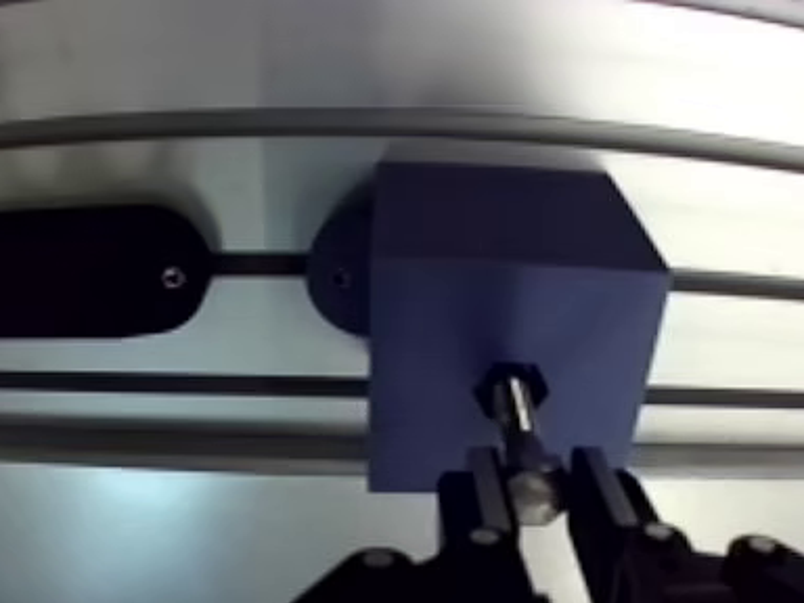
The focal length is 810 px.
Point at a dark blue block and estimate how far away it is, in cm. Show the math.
Pixel: (518, 277)
Edge pixels: (370, 327), (655, 330)
Span in pixels = √((655 - 370)² + (330 - 327)²) = 285 px
Actual span ≈ 7.3 cm
Depth = focal length · actual span / span in pixels = 810 · 7.3 / 285 = 20.7 cm
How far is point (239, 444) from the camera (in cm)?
30.9
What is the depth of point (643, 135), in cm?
24.1
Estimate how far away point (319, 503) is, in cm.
31.5
